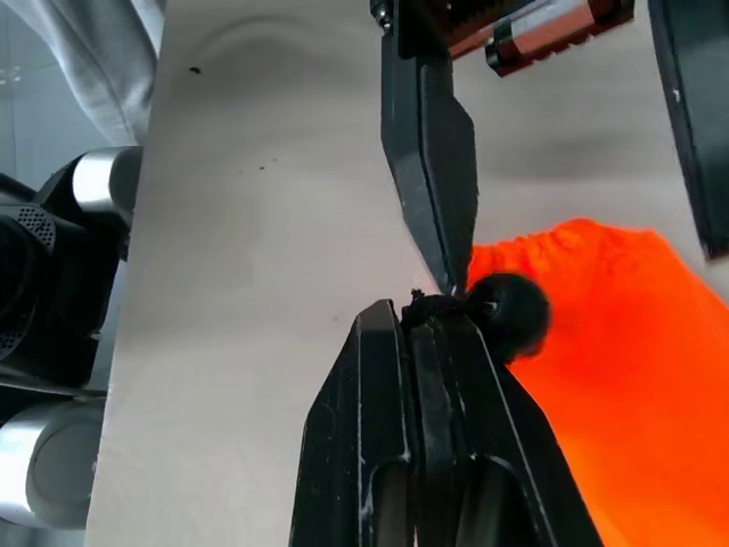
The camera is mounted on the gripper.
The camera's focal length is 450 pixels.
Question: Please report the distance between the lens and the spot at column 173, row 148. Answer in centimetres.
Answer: Maybe 26.2 centimeters.

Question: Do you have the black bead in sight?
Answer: yes

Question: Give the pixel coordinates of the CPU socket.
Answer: I can't see the CPU socket here.

